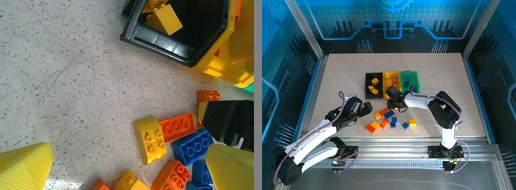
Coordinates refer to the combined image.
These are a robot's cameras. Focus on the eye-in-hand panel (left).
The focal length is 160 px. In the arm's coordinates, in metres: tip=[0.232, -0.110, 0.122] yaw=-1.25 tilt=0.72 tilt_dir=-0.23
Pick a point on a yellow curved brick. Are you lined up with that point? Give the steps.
Yellow curved brick: at (152, 139)
Spot straight below the gripper: (92, 131)
Error right in the image ≈ 0.073 m
Error up in the image ≈ -0.011 m
Image right, in the arm's axes = (cos(yaw), sin(yaw)) = (cos(-1.25), sin(-1.25)) = (0.315, -0.949)
Image up, in the arm's axes = (-sin(yaw), cos(yaw)) = (0.949, 0.315)
Move = error right × image right + error up × image up = 0.073 × (0.315, -0.949) + (-0.011) × (0.949, 0.315) = (0.013, -0.073) m
New position = tip + move = (0.232, -0.110) + (0.013, -0.073) = (0.245, -0.183) m
Distance to move = √(0.013² + (-0.073)²) = 0.074 m
Lined up (within 0.02 m)? 0.074 ≥ 0.02, so no
